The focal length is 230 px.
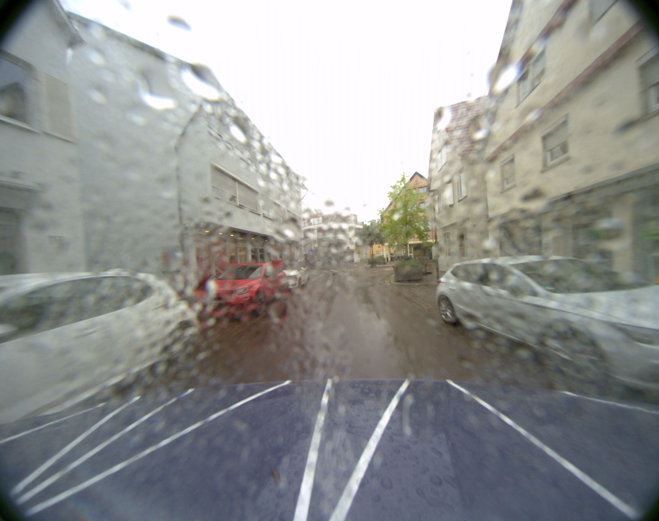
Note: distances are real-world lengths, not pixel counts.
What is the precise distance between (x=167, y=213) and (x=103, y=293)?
8.24m

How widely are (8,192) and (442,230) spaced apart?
2053cm

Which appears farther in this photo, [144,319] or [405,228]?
[405,228]

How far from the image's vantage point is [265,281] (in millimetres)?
7163

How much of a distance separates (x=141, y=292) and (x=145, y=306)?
0.21 metres

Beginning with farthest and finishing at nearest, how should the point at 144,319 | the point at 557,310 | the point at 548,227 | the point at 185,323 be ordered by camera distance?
the point at 548,227 > the point at 185,323 > the point at 144,319 > the point at 557,310

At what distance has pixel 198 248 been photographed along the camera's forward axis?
11.6 meters

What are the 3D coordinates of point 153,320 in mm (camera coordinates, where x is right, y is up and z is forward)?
(-2462, -796, 3213)

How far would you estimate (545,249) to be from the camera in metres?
7.85

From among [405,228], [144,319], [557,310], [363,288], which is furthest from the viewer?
[405,228]

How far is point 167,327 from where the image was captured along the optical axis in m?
3.37

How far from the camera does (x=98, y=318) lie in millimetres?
2626

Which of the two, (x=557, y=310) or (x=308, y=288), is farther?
(x=308, y=288)

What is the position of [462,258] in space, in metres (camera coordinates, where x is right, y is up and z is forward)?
(8.48, 0.30, 14.88)

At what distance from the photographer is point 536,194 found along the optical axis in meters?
8.18

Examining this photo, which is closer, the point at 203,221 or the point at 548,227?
the point at 548,227

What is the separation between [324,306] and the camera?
8.33 meters

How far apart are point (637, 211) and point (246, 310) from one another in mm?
9270

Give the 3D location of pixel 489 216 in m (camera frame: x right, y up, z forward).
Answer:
(8.36, 2.45, 12.22)

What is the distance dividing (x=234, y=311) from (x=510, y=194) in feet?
37.8

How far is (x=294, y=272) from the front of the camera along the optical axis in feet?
38.7

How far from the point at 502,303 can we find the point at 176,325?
5.03m

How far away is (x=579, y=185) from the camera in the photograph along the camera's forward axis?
640 centimetres
